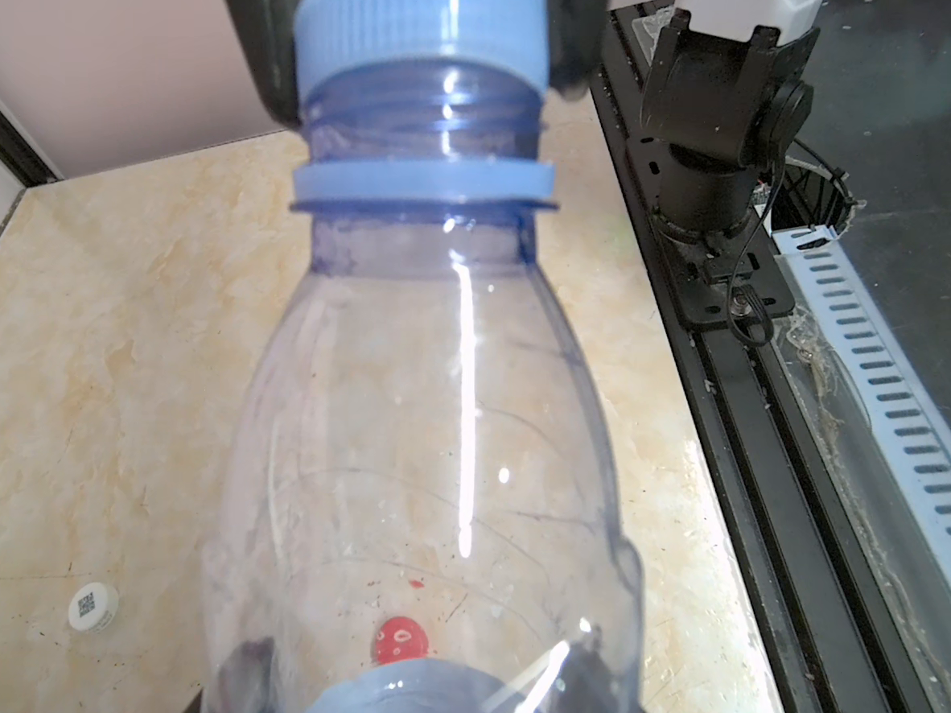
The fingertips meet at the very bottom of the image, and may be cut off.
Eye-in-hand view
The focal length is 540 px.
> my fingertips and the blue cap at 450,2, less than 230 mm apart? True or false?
True.
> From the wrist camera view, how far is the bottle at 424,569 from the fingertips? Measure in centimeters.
4.8
